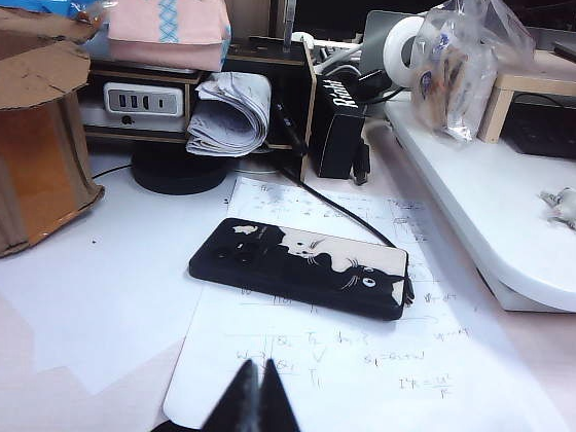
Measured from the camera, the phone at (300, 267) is 0.366 meters away.
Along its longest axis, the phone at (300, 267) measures 0.170 meters.
